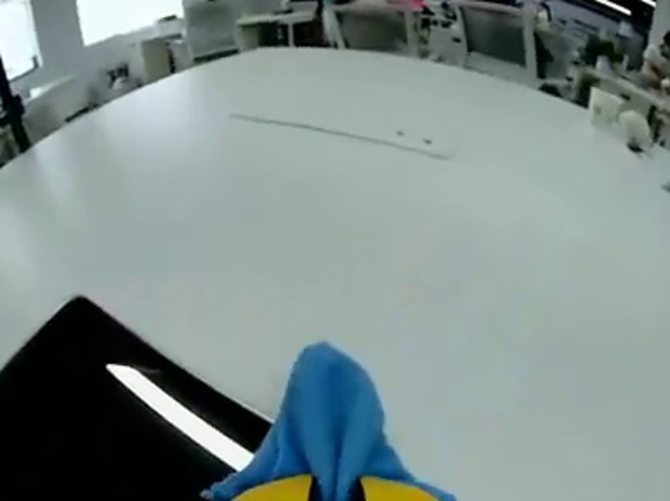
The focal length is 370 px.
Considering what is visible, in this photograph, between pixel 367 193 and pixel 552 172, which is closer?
pixel 367 193

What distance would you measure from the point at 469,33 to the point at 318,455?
6.330 feet

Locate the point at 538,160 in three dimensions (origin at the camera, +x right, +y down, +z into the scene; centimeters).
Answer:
(24.1, -11.7, 38.4)

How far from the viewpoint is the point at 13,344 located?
0.584ft

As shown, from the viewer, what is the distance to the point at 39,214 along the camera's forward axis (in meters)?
0.311

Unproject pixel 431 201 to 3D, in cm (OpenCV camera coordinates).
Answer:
(7.8, -4.1, 29.2)

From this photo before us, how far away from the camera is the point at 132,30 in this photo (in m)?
3.688

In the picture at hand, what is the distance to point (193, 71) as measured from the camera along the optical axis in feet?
2.639

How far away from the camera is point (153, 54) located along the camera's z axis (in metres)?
3.465

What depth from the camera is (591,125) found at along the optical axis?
1.886ft

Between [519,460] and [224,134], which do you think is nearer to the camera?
[519,460]

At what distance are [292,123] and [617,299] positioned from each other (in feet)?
1.261

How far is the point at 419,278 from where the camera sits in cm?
22.1

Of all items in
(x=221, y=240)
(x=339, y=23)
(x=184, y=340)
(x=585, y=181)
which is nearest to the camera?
(x=184, y=340)

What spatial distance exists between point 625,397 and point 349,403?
17.1cm

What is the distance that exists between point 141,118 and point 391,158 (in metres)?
0.426

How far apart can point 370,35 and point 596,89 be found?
145.3cm

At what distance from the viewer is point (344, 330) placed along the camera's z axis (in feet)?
0.624

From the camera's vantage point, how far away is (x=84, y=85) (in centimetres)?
349.5

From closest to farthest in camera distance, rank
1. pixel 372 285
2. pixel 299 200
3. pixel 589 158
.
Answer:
pixel 372 285 < pixel 299 200 < pixel 589 158

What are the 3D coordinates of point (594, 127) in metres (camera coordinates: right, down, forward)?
(0.498, -0.264, 0.559)

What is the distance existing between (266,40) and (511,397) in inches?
168.15

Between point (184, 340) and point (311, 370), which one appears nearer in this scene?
point (311, 370)
